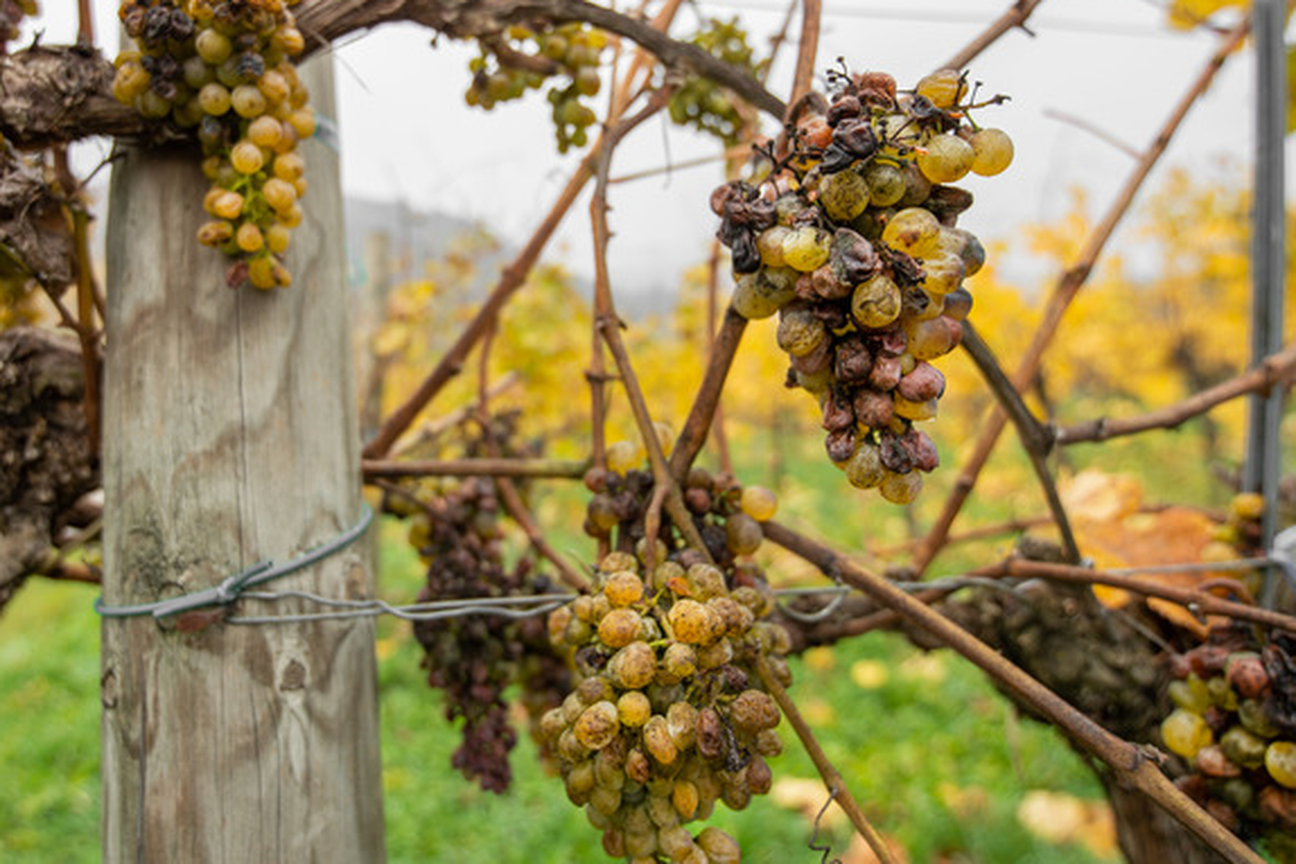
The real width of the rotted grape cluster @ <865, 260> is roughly 7.7 cm.
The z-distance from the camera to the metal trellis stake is 55.7 cm.
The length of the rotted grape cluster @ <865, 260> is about 12.5 cm.
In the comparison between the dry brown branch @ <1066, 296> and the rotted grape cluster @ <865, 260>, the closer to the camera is the rotted grape cluster.
